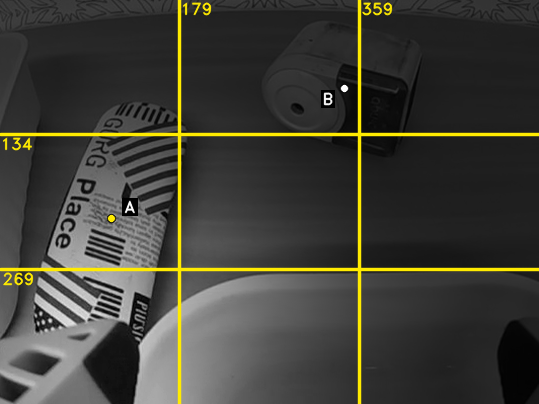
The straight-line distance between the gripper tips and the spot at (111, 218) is six inches.
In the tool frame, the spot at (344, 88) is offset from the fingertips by zero inches to the right, zero inches up and seven inches forward.
